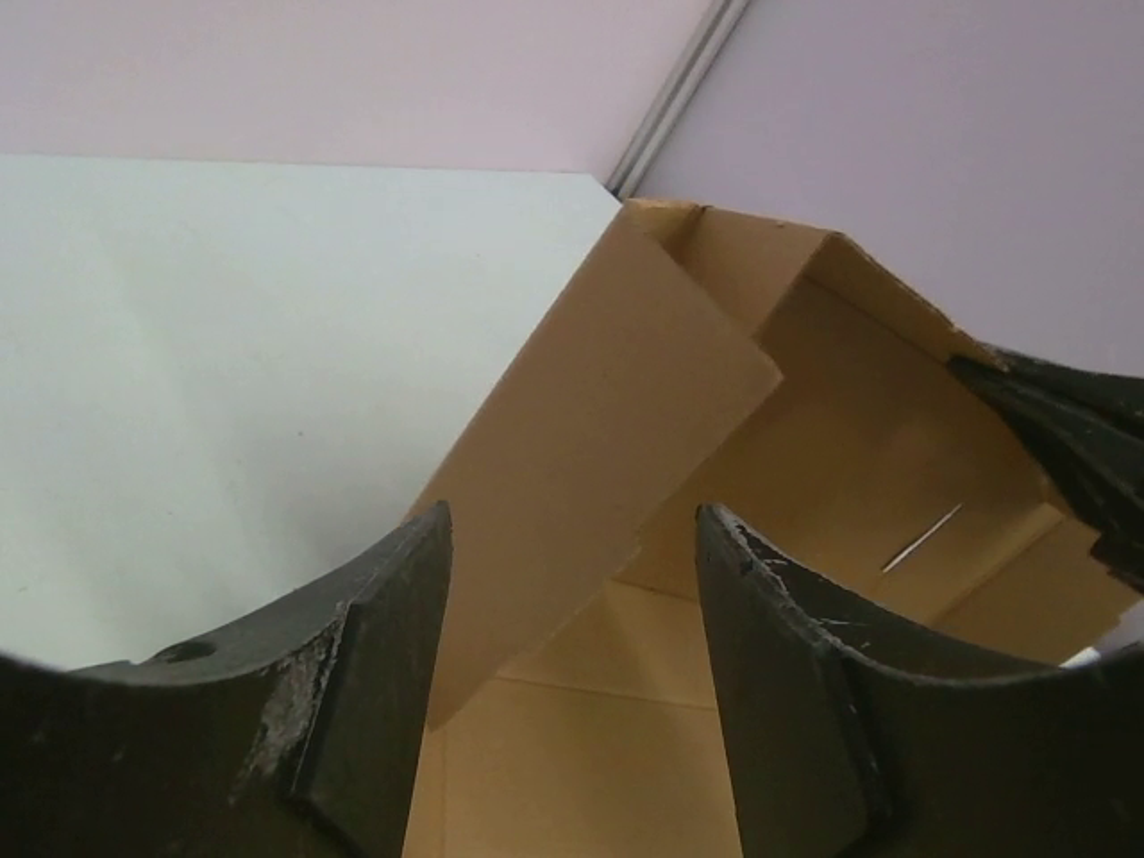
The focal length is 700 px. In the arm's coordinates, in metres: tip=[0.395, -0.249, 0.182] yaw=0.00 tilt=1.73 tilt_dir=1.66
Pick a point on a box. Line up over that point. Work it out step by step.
Box: at (728, 358)
Where the gripper would land: (353, 811)
Error right in the picture ~ 0.031 m
Error up in the picture ~ 0.046 m
Picture right, in the arm's axes = (cos(yaw), sin(yaw)) = (cos(0.00), sin(0.00)) = (1.000, 0.000)
Picture up, in the arm's axes = (-sin(yaw), cos(yaw)) = (0.000, 1.000)
Move = error right * picture right + error up * picture up = 0.031 * (1.000, 0.000) + 0.046 * (0.000, 1.000) = (0.031, 0.046) m
Goal = tip + move = (0.395, -0.249) + (0.031, 0.046) = (0.426, -0.203) m
Distance to move = sqrt(0.031**2 + 0.046**2) = 0.055 m
Lined up before moving (within 0.02 m)? 0.055 >= 0.02, so no
